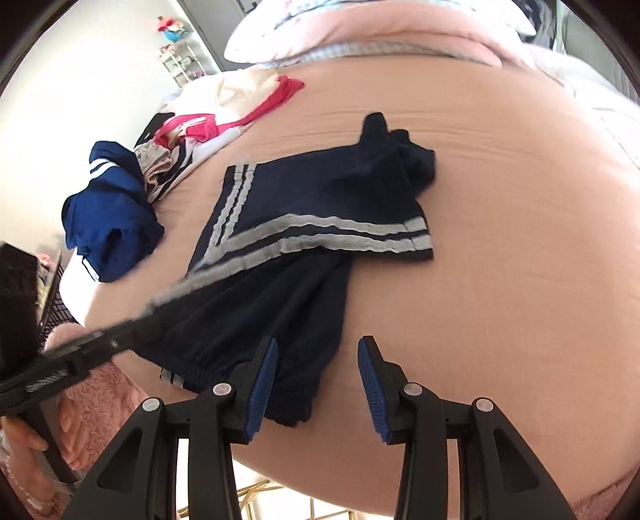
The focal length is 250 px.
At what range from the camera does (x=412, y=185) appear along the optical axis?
0.653ft

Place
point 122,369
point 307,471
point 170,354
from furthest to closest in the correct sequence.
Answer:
point 122,369
point 170,354
point 307,471

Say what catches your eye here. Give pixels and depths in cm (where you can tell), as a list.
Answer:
- bright blue garment (112, 223): 27.2 cm
- shorts (320, 187): 22.6 cm
- quilt (360, 28)

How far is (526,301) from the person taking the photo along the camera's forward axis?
0.129 metres

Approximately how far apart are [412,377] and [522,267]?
0.120m

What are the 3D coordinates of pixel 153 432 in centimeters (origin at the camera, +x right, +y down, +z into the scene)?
(-5.0, 4.8, 5.1)

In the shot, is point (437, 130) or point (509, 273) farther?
point (437, 130)

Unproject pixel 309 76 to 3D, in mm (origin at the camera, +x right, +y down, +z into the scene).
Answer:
(-21, -523, 493)

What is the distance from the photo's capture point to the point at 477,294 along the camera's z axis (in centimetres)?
14.6

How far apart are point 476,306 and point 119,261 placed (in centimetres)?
44.2

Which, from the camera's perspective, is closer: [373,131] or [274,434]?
[274,434]

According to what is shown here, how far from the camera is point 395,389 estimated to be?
78 millimetres

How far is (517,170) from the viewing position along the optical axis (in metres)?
0.180

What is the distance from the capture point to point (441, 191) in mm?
196

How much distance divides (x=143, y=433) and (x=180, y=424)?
15 millimetres

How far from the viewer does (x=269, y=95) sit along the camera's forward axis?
39.1cm

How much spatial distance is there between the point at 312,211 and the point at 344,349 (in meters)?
0.118

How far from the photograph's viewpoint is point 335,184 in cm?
21.4
